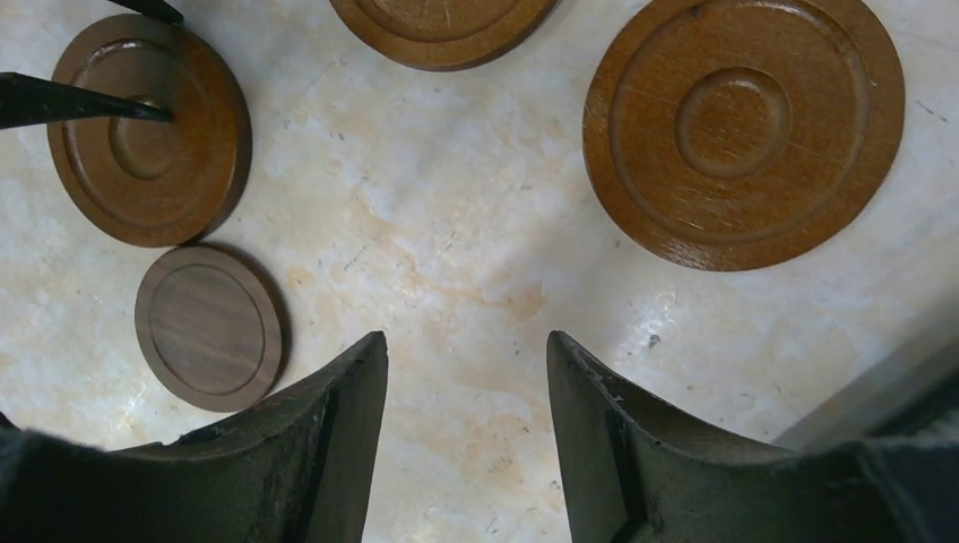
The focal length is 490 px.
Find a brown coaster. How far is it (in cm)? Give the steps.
Pixel: (748, 96)
Endpoints: (584, 135), (900, 135)
Span in the image = 900 - 584 = 316 px
Real span ≈ 10.9 cm
Depth = focal length × real span / span in the image = 490 × 10.9 / 316 = 16.9 cm
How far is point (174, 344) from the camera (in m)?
0.256
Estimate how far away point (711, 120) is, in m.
0.187
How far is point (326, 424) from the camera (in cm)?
8.6
